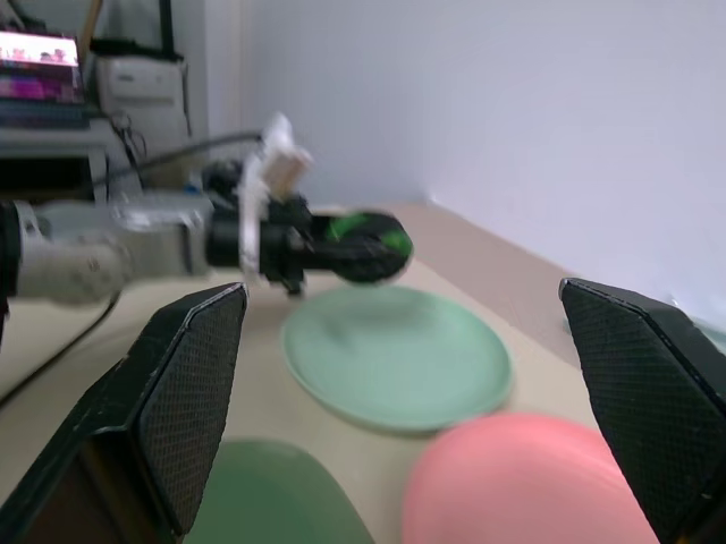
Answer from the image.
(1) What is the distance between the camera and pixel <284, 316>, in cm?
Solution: roughly 43.6 centimetres
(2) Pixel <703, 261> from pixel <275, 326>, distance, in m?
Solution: roughly 0.450 metres
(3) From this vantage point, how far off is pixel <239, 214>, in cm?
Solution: roughly 33.3 centimetres
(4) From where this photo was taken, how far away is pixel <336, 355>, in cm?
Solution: roughly 38.8 centimetres
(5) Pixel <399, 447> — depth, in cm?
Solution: roughly 30.5 centimetres
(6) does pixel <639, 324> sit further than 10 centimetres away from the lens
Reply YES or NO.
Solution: NO
